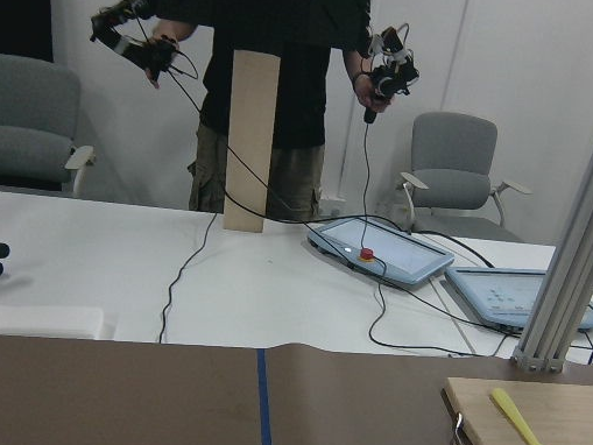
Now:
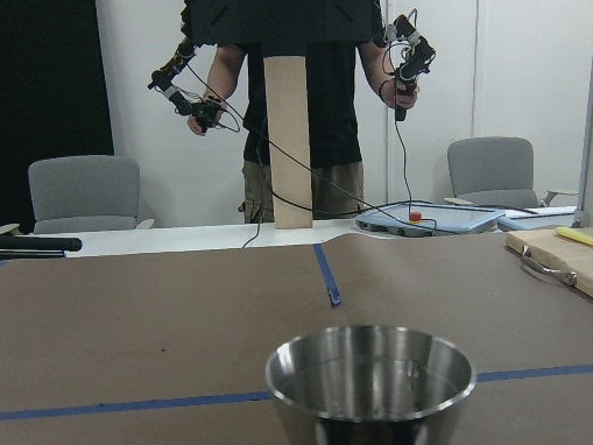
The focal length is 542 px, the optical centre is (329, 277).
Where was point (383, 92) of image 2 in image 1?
[357, 86]
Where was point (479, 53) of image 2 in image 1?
[467, 21]
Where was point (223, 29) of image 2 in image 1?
[191, 10]
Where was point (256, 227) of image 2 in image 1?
[204, 226]
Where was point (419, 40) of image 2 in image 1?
[406, 60]
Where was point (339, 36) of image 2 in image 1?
[321, 42]
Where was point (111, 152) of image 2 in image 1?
[50, 57]
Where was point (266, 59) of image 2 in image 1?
[236, 51]
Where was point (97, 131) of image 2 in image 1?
[35, 28]
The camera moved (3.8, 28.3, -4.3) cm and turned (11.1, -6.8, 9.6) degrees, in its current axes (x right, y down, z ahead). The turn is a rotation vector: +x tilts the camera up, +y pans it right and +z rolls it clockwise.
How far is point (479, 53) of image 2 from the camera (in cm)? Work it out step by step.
In image 1: (467, 21)
Lens distortion: small
With the camera's turn undone = (467, 21) rotated by (-11.1, 6.8, -9.6) degrees = (490, 110)
Parallax in y = 110 − 53 = 57 px
Pixels from centre = 110 − 277 = -167 px
Depth = (focal length × move down − pixels from centre × move ahead) ÷ parallax = (542 × 28.3 − (-167) × (-4.3)) ÷ 57 = (15338.6 − 718.1) ÷ 57 = 14620.5 ÷ 57 = 256.5 cm
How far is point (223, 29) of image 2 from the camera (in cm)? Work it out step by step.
In image 1: (191, 10)
Lens distortion: small
With the camera's turn undone = (191, 10) rotated by (-11.1, 6.8, -9.6) degrees = (234, 154)
Parallax in y = 154 − 29 = 125 px
Pixels from centre = 154 − 277 = -123 px
Depth = (focal length × move down − pixels from centre × move ahead) ÷ parallax = (542 × 28.3 − (-123) × (-4.3)) ÷ 125 = (15338.6 − 528.9) ÷ 125 = 14809.7 ÷ 125 = 118.5 cm
